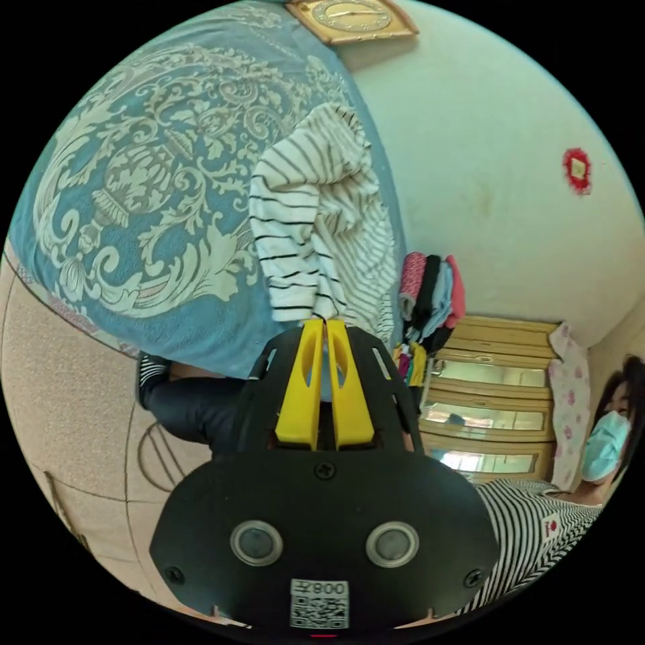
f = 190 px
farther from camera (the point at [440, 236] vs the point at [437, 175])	point at [440, 236]
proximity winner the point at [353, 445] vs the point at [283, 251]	point at [353, 445]
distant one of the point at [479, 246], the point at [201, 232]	point at [479, 246]
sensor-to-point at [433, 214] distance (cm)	91.5
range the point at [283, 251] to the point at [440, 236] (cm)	126.5
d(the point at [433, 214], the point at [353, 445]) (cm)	129.4
